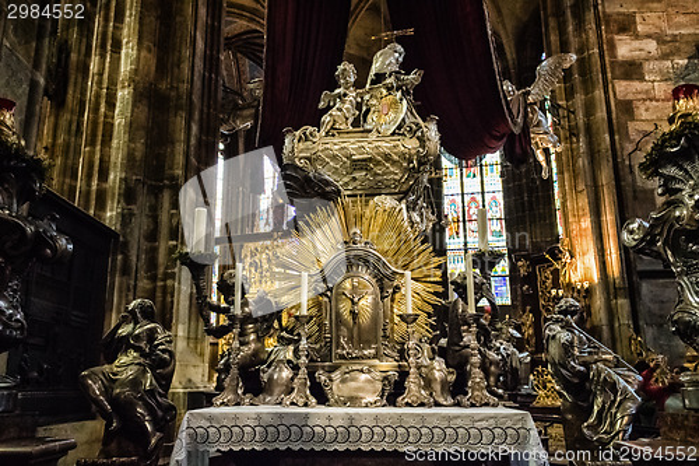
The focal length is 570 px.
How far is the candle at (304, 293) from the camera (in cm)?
347.0
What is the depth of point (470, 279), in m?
3.398
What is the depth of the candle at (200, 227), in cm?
357.6
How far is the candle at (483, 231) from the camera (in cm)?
347.8
